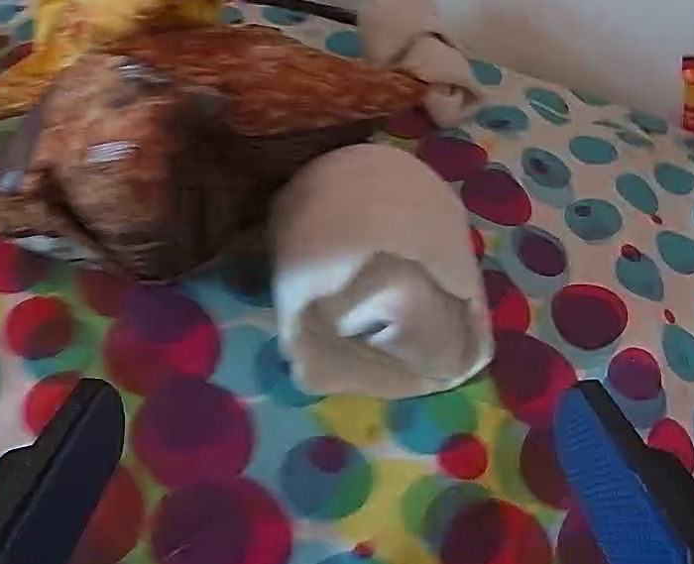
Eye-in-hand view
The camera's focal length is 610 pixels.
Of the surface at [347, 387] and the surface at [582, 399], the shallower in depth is the surface at [582, 399].
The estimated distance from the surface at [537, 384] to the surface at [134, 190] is 138 mm.
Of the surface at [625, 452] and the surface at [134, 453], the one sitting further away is the surface at [134, 453].
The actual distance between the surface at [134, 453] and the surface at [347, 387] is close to 66 mm.
